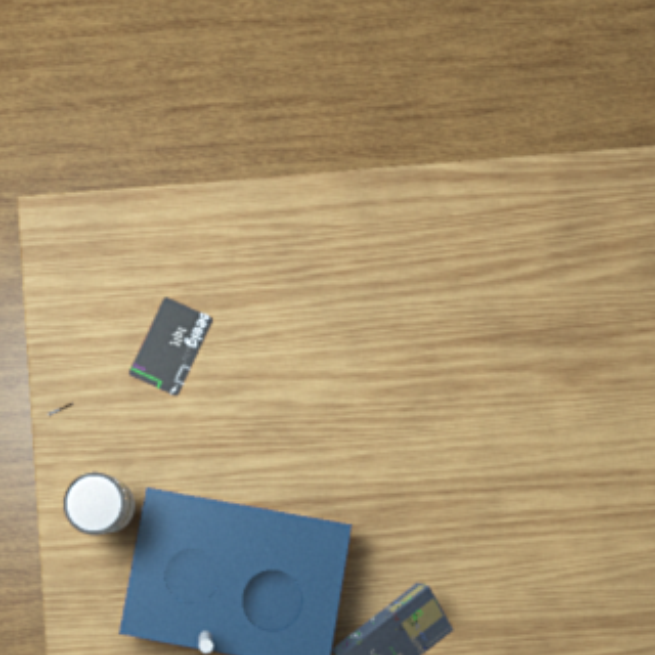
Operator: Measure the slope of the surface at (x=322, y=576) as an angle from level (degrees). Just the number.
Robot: 0
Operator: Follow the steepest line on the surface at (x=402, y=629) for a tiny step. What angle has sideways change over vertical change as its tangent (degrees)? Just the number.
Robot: 43
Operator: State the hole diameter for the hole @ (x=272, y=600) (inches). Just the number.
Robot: 2.2
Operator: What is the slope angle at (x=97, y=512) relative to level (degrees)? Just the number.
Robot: 0
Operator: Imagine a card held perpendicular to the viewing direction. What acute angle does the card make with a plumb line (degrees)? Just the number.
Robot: 79
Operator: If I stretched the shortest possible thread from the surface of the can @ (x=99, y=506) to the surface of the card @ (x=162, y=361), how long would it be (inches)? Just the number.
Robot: 3.8
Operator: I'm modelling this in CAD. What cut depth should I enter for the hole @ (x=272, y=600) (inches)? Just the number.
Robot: 0.6
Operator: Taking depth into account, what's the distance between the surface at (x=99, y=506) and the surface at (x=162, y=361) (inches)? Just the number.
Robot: 7.9
